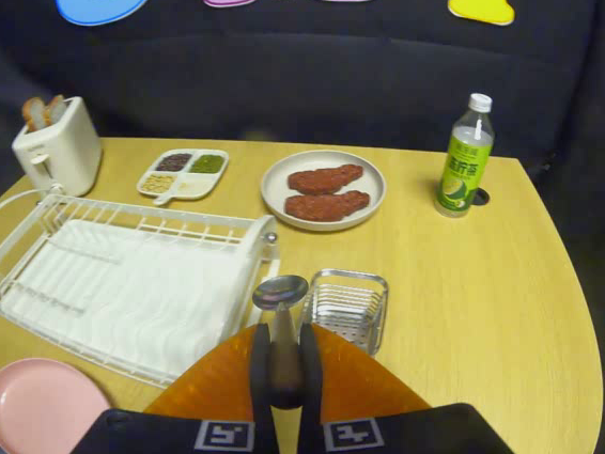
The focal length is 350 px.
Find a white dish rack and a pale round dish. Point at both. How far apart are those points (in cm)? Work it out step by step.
White dish rack: at (121, 275), depth ≈ 42.9 cm
Pale round dish: at (325, 190), depth ≈ 56.4 cm
Offset in the image plane ≈ 31.7 cm
Depth offset = 56.4 − 42.9 = 13.5 cm
Distance = √(offset in the image plane² + depth offset²) = √(31.7² + 13.5²) = 34.5 cm
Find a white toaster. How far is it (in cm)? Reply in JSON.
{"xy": [59, 144], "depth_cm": 52.0}
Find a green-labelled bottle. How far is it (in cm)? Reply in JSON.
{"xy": [465, 157], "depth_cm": 43.8}
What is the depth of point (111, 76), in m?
0.755
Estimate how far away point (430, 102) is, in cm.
71.0
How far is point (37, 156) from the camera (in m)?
0.504
